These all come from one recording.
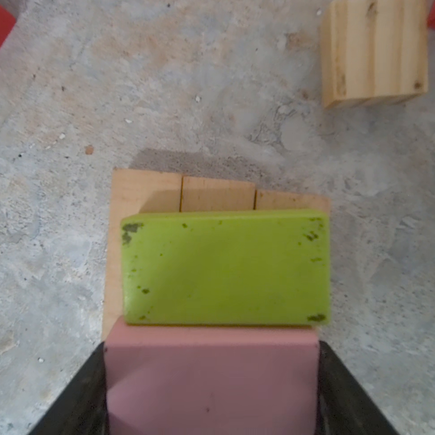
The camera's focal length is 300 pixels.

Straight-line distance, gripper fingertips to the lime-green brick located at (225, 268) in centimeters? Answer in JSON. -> {"estimate_cm": 3.0}
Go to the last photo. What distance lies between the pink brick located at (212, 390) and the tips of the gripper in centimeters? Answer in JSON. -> {"estimate_cm": 0.9}
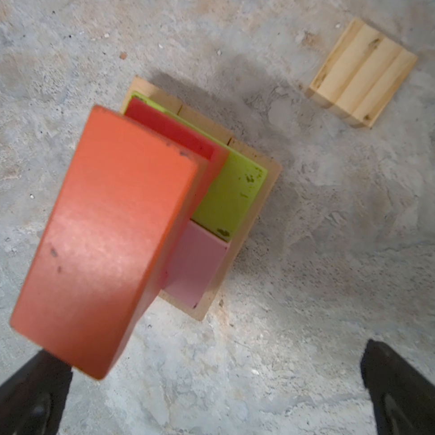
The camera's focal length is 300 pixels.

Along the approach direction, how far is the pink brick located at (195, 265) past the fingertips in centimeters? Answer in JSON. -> {"estimate_cm": 3.1}
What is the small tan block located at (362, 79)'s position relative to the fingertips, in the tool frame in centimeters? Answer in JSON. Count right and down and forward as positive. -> {"right_cm": 6.0, "down_cm": -7.0, "forward_cm": 6.2}
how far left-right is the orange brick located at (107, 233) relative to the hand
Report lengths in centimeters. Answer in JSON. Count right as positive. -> {"right_cm": -2.5}
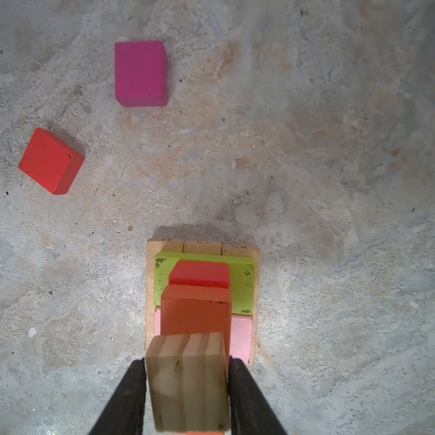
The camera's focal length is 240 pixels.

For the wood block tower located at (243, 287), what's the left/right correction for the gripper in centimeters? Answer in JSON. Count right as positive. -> {"right_cm": 3.5}
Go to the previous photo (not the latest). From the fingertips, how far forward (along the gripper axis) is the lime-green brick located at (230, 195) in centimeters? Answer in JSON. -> {"estimate_cm": 3.9}
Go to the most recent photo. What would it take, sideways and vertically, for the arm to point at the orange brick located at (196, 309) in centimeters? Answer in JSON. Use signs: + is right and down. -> {"right_cm": 0.5, "down_cm": -1.7}
